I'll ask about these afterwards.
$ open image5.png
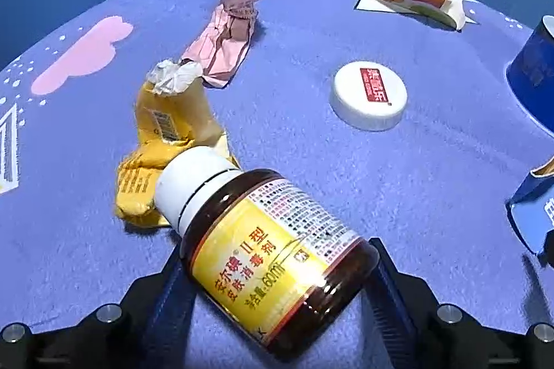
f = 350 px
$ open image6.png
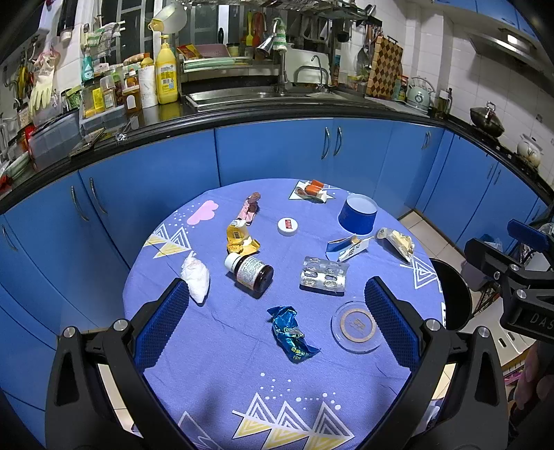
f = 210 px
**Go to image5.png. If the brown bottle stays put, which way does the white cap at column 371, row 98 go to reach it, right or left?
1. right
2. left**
2

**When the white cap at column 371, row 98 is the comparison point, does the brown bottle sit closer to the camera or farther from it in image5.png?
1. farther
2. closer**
2

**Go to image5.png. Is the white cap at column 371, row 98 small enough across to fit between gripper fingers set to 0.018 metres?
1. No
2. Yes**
1

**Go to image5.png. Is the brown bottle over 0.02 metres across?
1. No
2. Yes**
2

